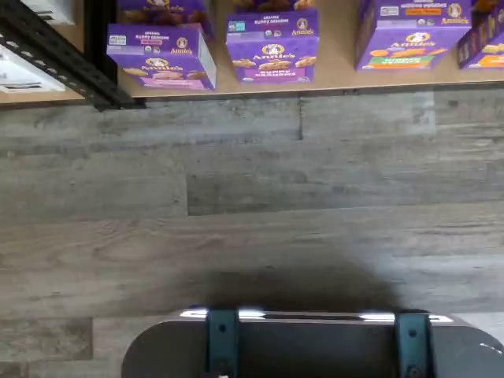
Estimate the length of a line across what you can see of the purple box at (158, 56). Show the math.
True span ≈ 17.9 cm
Endpoints: (107, 54), (213, 59)
Span in pixels = √((213 − 107)² + (59 − 54)²) = 106 px
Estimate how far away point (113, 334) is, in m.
0.958
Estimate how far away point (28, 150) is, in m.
1.001
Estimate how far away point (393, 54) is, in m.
0.808
